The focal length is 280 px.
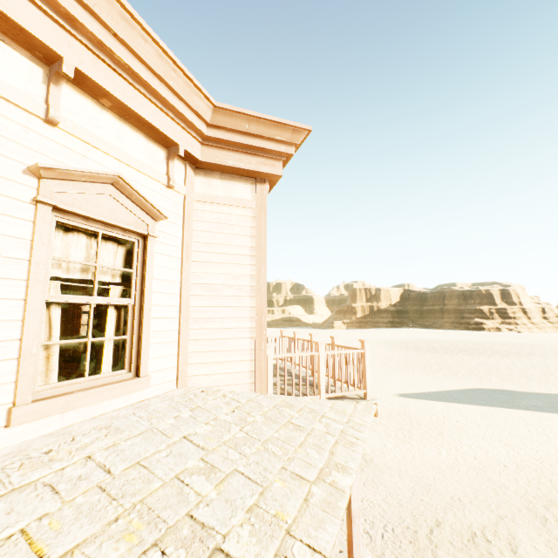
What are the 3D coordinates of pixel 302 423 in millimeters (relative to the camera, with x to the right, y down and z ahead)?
(297, 1858, 3592)

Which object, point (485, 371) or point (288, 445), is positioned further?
point (485, 371)

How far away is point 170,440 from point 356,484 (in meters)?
3.56

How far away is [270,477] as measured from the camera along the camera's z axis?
2.47 m

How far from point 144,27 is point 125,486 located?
13.7 ft

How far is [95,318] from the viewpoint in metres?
9.16

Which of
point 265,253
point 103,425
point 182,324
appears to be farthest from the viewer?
point 265,253

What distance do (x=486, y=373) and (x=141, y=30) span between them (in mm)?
29981

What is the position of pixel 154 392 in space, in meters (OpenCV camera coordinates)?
(-1.51, 1.39, 3.40)

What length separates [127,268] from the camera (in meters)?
3.25

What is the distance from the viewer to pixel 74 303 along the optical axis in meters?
9.75

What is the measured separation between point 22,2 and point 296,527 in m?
4.55

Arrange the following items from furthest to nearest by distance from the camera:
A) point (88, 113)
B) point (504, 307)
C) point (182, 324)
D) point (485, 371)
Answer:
1. point (504, 307)
2. point (485, 371)
3. point (182, 324)
4. point (88, 113)

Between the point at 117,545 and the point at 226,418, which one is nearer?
the point at 117,545

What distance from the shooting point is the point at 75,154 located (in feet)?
8.94

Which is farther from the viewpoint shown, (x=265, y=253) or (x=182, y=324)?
(x=265, y=253)

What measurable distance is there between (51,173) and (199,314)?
232cm

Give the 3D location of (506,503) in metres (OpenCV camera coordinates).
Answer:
(5.98, 5.91, 7.34)

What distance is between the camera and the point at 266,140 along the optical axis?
173 inches

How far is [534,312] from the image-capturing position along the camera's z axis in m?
79.7

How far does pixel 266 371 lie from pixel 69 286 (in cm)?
937

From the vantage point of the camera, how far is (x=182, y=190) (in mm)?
4012

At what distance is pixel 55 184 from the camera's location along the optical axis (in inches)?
99.3
